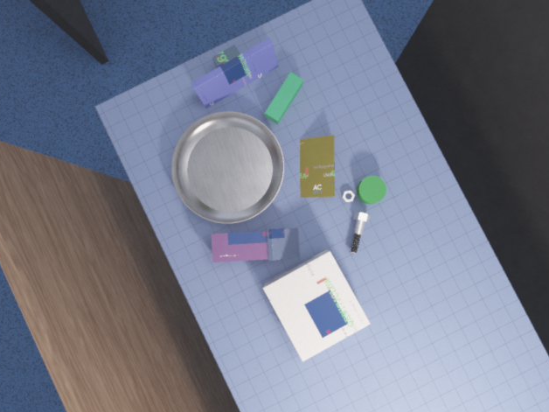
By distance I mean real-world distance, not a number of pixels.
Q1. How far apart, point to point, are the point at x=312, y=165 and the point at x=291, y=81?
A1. About 15.6 centimeters

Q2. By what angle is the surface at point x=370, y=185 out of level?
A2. About 0°

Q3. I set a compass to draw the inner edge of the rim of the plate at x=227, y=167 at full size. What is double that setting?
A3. About 19.9 centimeters

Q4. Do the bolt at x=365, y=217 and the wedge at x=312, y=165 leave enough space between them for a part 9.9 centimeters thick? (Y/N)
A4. N

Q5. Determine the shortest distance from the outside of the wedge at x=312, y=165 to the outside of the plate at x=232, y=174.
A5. About 3.4 centimeters

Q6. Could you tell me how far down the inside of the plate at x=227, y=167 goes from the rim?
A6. About 2.5 centimeters

